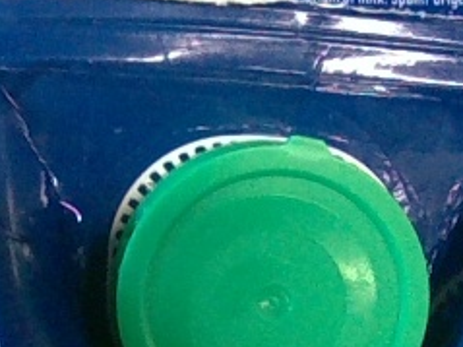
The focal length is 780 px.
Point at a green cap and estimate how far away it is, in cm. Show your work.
Location: (270, 297)
Endpoints: (117, 318), (425, 318)
Span in the image = 425 - 117 = 308 px
Physical span ≈ 2.8 cm
Depth = focal length * physical span / span in the image = 780 * 2.8 / 308 = 7.1 cm
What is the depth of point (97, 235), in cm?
7.6
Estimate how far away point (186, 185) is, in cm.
7.0
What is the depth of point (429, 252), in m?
0.078
